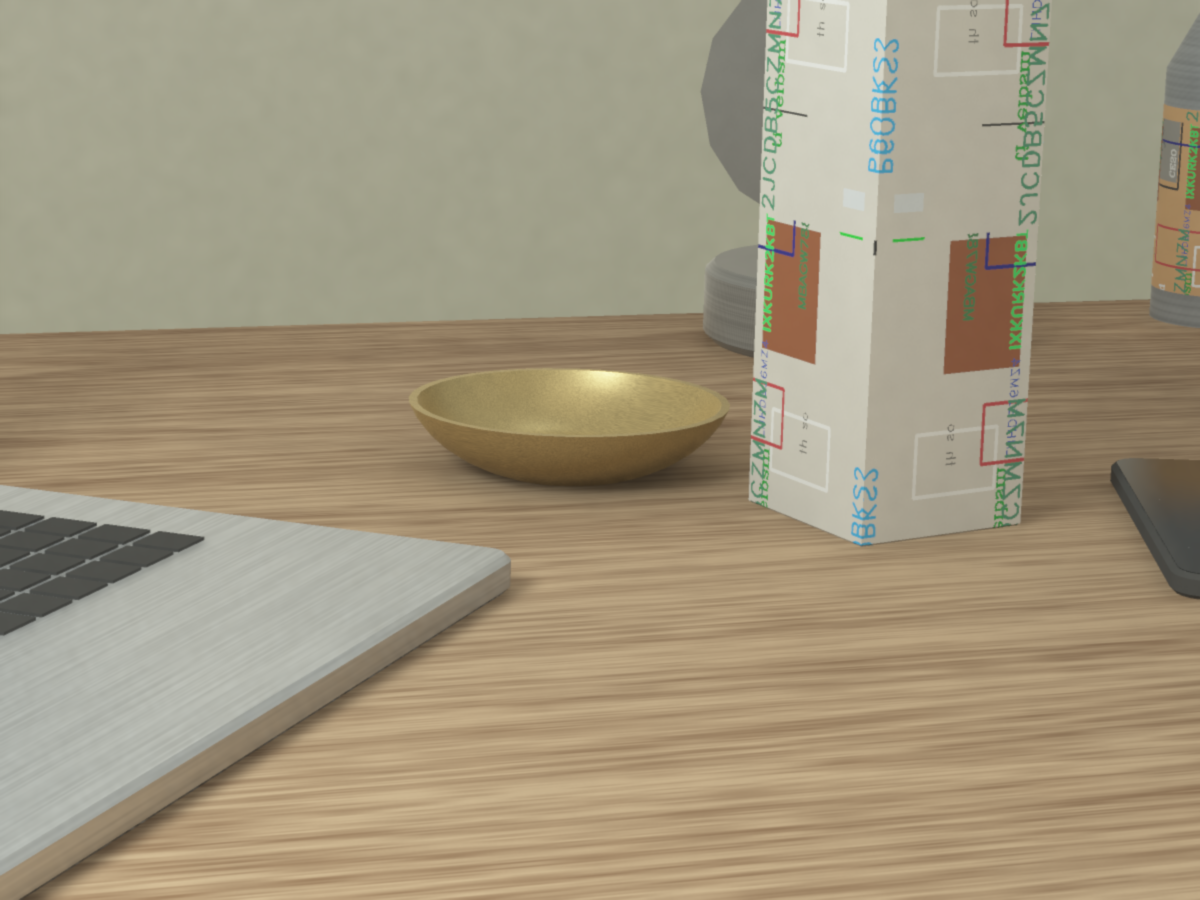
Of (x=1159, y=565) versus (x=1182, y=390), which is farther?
(x=1182, y=390)

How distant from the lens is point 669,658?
0.800 m

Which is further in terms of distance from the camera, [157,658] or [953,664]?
[953,664]

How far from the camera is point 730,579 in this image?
88.1 centimetres

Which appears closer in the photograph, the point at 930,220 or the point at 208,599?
the point at 208,599

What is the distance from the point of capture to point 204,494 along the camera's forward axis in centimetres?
96.9

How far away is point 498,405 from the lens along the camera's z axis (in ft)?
3.453

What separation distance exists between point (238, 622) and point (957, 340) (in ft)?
0.894

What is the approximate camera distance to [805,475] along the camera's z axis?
0.946m

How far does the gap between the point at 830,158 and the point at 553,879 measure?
34.9 centimetres

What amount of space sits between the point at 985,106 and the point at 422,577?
243 mm

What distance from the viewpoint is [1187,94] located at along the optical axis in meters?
1.304

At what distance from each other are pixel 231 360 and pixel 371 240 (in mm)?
2594

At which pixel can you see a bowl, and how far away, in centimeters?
(568, 414), 105.8 centimeters

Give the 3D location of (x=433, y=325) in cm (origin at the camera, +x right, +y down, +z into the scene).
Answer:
(-7.5, -5.6, 128.0)

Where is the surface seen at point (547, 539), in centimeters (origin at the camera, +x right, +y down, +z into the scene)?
(-1.7, 2.9, 92.3)

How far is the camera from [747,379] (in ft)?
3.872

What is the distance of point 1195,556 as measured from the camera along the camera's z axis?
35.05 inches
